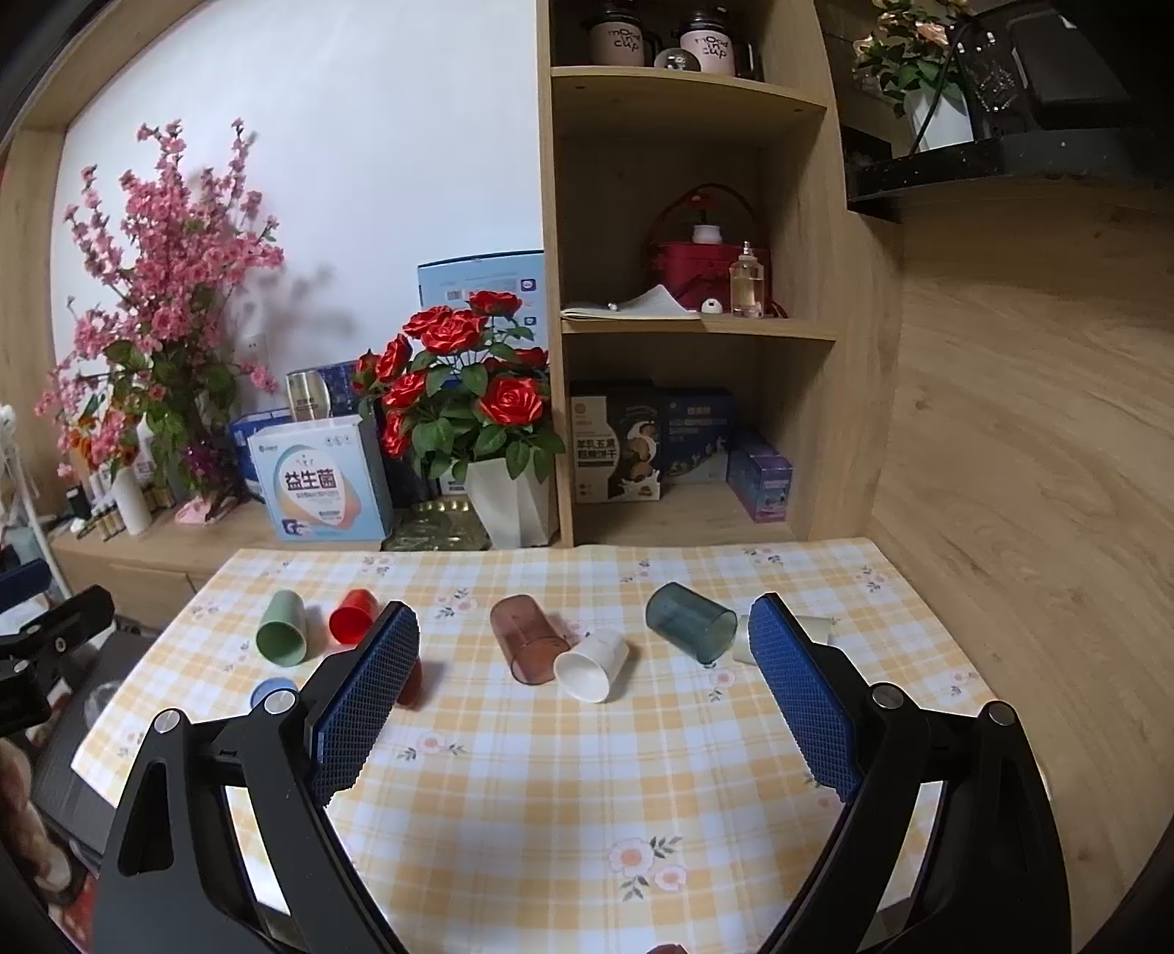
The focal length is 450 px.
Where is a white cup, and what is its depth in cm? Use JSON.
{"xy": [593, 664], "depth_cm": 42.7}
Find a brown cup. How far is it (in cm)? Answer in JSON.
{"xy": [526, 637], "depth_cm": 45.1}
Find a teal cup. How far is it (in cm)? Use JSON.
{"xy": [690, 621], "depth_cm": 47.7}
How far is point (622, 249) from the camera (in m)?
0.813
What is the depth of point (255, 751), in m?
0.053
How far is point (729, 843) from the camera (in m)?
0.278
